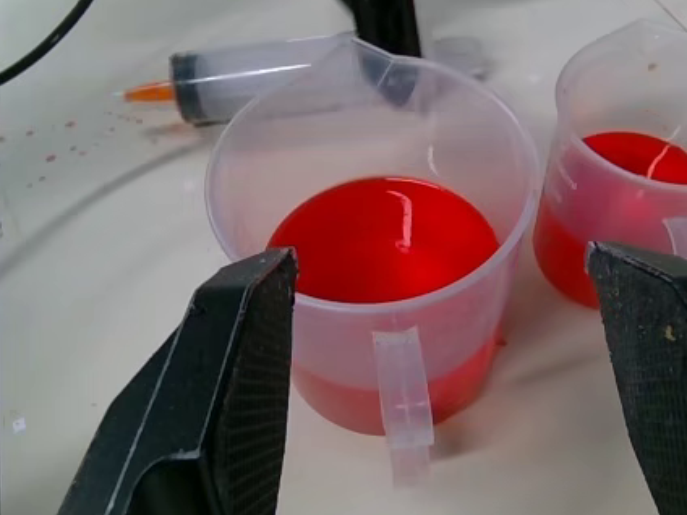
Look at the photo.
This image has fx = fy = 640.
What is the depth value of the point at <12, 365> in inches? A rough figure will do. Just the number.
11
In terms of distance from the camera, by what margin does the point at <355, 187> exceed the point at <203, 408> in inches? A rough figure will do. Just the number.
7
Say the depth of the point at <266, 436>. (in inches) A rough figure will do. Just the number.
3
